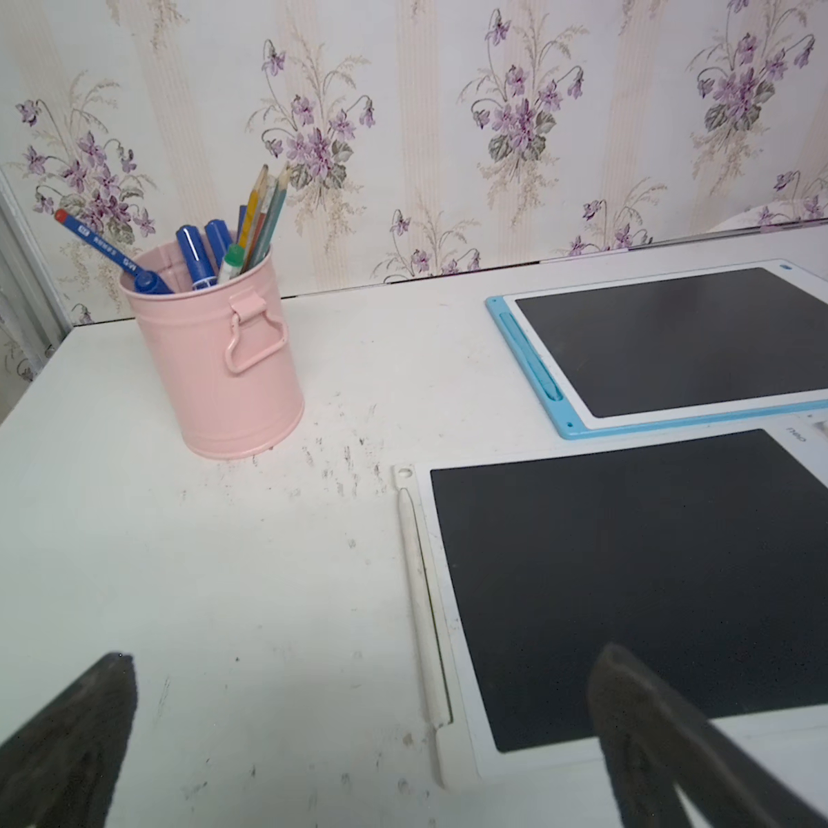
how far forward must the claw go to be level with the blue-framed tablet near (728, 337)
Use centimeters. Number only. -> 27.7
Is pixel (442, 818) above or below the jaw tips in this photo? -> below
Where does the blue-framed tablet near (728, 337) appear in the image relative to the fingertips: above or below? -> above
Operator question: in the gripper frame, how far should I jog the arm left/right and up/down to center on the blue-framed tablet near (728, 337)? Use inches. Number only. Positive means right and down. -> [+11.0, +1.1]
